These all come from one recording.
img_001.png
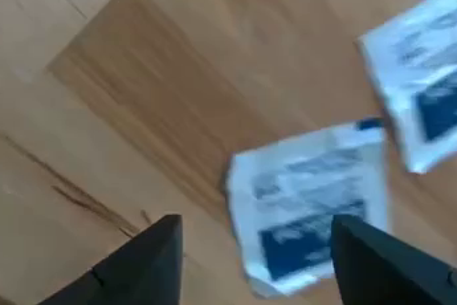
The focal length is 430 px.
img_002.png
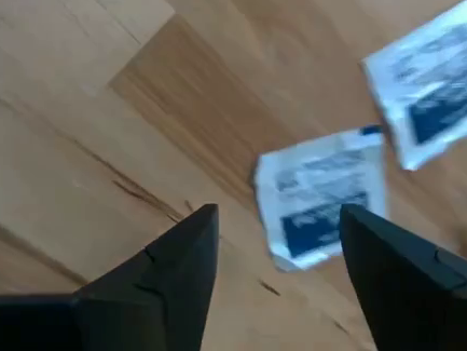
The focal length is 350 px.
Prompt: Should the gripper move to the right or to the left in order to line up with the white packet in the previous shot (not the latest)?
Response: Right.

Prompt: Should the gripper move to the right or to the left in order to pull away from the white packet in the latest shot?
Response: Left.

